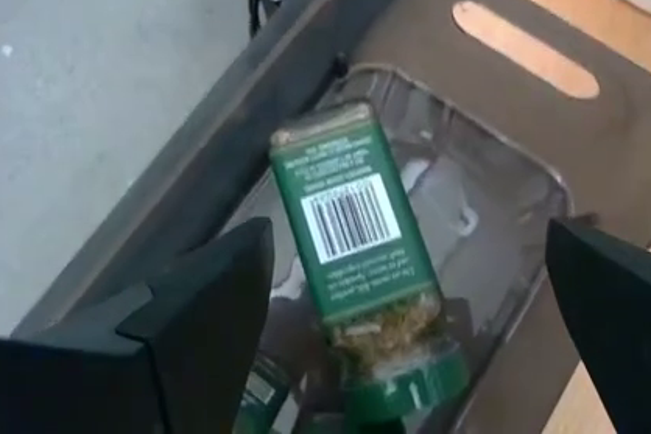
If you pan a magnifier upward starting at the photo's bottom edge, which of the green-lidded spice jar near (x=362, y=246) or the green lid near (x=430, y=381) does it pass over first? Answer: the green lid
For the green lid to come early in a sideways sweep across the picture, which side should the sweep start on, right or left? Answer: right
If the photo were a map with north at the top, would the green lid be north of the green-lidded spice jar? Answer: no
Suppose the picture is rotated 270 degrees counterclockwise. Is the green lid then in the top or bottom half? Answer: bottom
